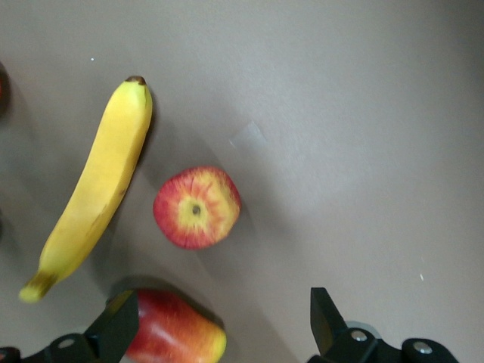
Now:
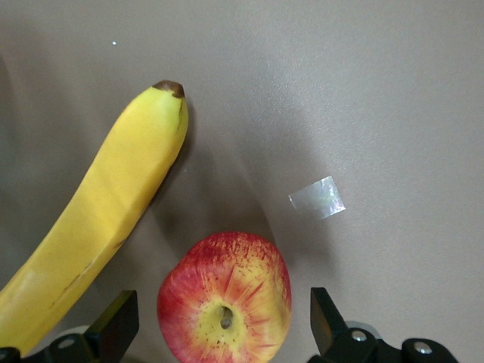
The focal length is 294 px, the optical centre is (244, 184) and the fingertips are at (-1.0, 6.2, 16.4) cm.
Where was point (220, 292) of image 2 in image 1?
[188, 192]
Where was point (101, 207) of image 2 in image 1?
[106, 166]
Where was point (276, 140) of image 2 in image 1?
[213, 105]
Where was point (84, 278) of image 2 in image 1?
[103, 217]
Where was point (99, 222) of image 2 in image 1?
[107, 177]
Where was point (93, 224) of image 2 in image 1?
[103, 179]
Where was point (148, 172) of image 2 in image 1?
[133, 136]
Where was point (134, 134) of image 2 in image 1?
[119, 112]
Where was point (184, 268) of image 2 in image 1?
[165, 185]
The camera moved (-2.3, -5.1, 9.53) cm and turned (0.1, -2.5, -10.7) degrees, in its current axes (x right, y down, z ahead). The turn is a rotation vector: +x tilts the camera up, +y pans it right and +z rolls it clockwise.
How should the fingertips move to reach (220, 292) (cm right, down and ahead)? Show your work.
Match in image 1: (188, 192)
Lens distortion: small
Without the rotation = (188, 192) rotated by (-0.1, 2.5, 10.7) degrees = (201, 183)
Parallax in y = 183 - 292 = -109 px
Pixels from centre = 183 - 184 = -1 px
Depth = (focal length * move down - pixels from centre * move ahead) / parallax = (294 * (-5.1) - (-1) * 9.53) / (-109) = (-1499.4 - (-9.53)) / (-109) = -1489.87 / (-109) = 13.7 cm
Right of the camera = (x - centre x) * depth / focal length = (220 - 244) * 13.7 / 294 = -1.1 cm
Down from the camera = (y - centre y) * depth / focal length = (292 - 184) * 13.7 / 294 = 5.0 cm
From the fingertips = (right, down, depth) - fingertips = (-1.1, 5.0, 13.7) - (-1.0, 6.2, 16.4) = (-0.1, -1.2, -2.7) cm
Would closing now pinch that exact spot? maybe
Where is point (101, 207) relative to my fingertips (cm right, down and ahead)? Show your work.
Match in image 1: (106, 166)
Lens distortion: small
Without the rotation = (106, 166) rotated by (-0.1, 2.5, 10.7) degrees = (127, 143)
Parallax in y = 143 - 207 = -64 px
Pixels from centre = 143 - 184 = -41 px
Depth = (focal length * move down - pixels from centre * move ahead) / parallax = (294 * (-5.1) - (-41) * 9.53) / (-64) = (-1499.4 - (-390.73)) / (-64) = -1108.67 / (-64) = 17.3 cm
Right of the camera = (x - centre x) * depth / focal length = (101 - 244) * 17.3 / 294 = -8.4 cm
Down from the camera = (y - centre y) * depth / focal length = (207 - 184) * 17.3 / 294 = 1.4 cm
From the fingertips = (right, down, depth) - fingertips = (-8.4, 1.4, 17.3) - (-1.0, 6.2, 16.4) = (-7.4, -4.8, 0.9) cm
Would closing now pinch that exact spot? no
